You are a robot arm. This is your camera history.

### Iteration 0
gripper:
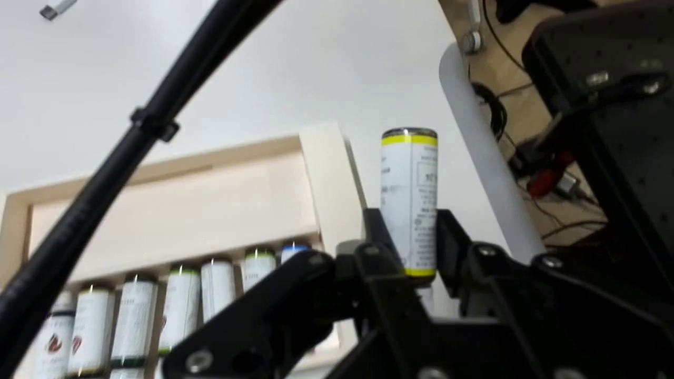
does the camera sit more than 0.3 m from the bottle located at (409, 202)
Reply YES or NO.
NO
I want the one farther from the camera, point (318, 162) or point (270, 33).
point (270, 33)
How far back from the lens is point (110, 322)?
0.283 m
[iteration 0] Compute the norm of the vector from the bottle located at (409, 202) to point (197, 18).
0.375 m
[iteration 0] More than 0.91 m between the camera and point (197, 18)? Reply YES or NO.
NO

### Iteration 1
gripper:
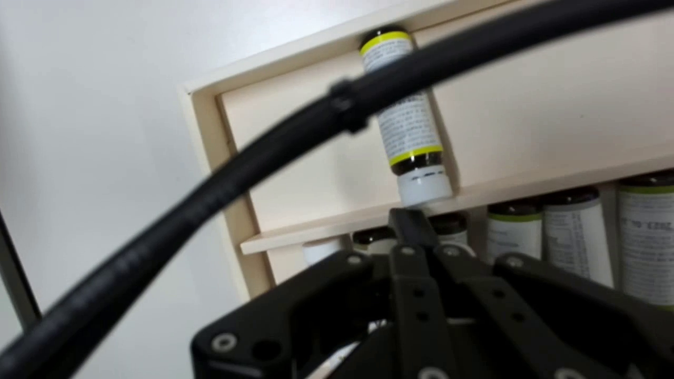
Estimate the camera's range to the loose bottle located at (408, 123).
0.172 m
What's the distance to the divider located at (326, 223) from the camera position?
0.196 m
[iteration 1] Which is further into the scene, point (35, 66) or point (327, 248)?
point (35, 66)
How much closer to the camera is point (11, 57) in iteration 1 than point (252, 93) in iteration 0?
0.151 m
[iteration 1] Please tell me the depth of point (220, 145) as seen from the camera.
0.205 m
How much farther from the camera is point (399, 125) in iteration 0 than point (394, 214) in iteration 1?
0.201 m
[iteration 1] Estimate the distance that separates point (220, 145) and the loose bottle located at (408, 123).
0.100 m
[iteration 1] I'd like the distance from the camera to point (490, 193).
0.175 m
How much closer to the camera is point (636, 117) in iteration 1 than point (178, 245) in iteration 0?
0.143 m
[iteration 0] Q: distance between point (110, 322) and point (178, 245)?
0.071 m
